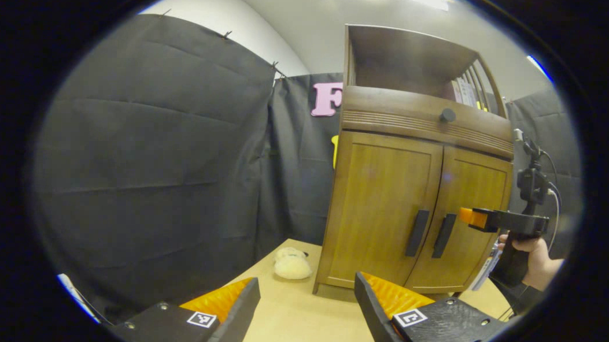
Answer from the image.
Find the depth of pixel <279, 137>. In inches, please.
50.5
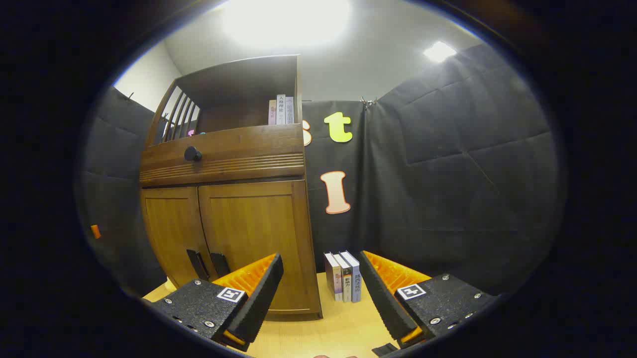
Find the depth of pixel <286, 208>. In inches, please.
13.8
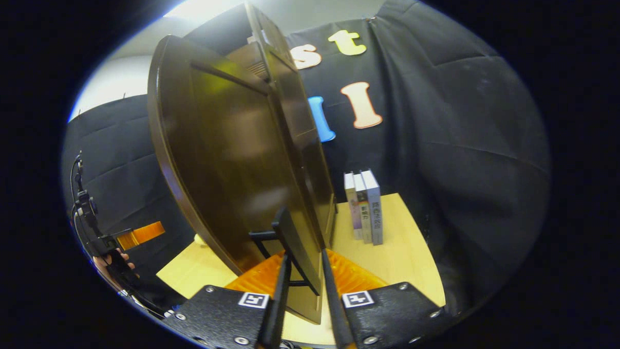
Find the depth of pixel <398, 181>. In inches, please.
33.7
